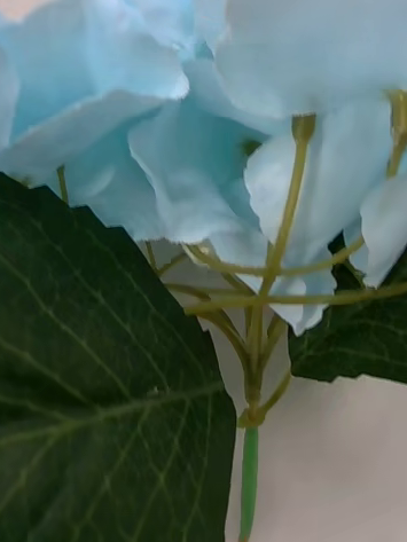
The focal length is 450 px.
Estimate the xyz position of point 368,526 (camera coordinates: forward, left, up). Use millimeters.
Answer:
(142, -53, -82)

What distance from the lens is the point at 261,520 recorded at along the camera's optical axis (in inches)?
5.57

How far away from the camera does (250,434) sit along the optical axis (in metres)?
0.14

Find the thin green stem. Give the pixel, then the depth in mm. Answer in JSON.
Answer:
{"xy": [249, 470], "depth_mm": 140}

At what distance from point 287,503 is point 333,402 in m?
0.04

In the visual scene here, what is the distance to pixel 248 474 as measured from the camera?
14.0 cm

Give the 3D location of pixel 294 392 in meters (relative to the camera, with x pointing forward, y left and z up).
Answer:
(0.141, -0.029, -0.038)

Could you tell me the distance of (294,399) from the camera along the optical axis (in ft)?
0.46

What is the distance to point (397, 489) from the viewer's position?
0.14 m

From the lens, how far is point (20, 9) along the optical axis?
0.460 ft

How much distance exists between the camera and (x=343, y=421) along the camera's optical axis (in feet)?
0.46

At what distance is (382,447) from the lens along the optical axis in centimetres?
14.1
